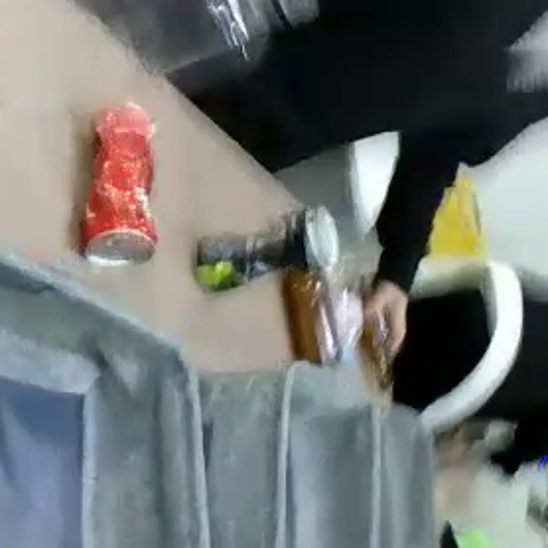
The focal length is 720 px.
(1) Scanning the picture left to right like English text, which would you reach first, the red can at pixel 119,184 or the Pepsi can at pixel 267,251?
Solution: the red can
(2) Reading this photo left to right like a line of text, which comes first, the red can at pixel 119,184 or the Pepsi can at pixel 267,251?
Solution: the red can
